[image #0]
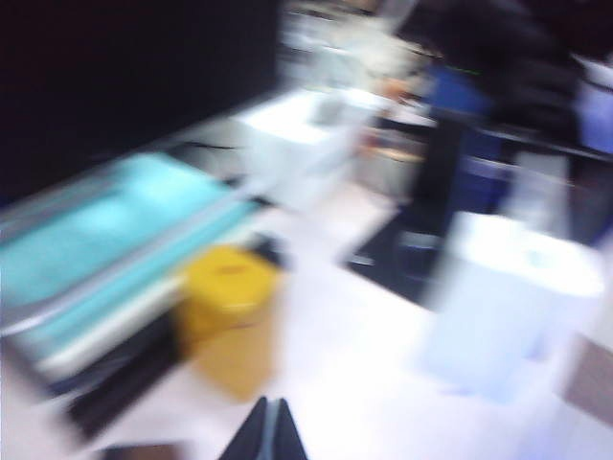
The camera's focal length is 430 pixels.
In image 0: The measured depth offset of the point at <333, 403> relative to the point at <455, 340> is 0.26 m.
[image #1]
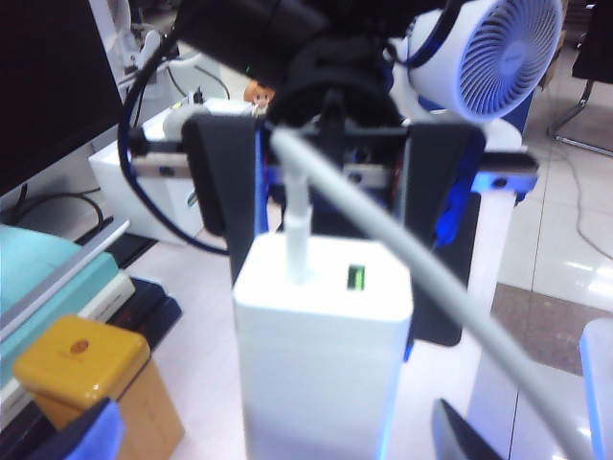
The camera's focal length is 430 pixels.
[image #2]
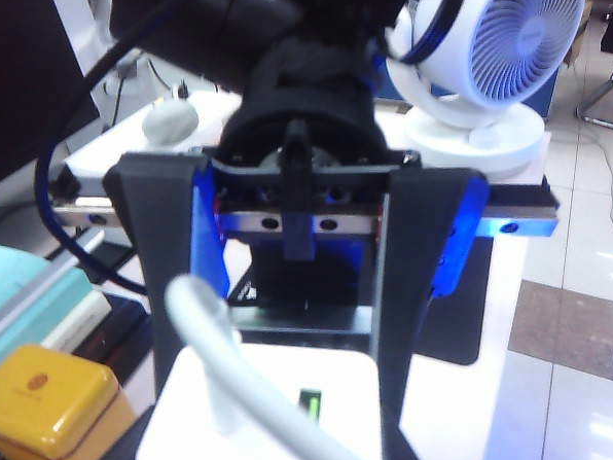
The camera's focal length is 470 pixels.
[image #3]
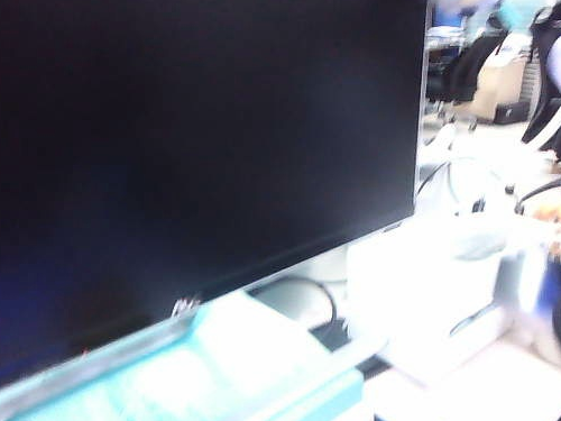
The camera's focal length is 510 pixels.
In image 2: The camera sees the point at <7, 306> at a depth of 0.41 m.
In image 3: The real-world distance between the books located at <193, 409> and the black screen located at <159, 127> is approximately 0.21 m.
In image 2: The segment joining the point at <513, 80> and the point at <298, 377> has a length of 0.57 m.
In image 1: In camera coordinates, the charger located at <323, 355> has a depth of 0.10 m.
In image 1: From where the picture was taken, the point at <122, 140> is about 0.18 m away.
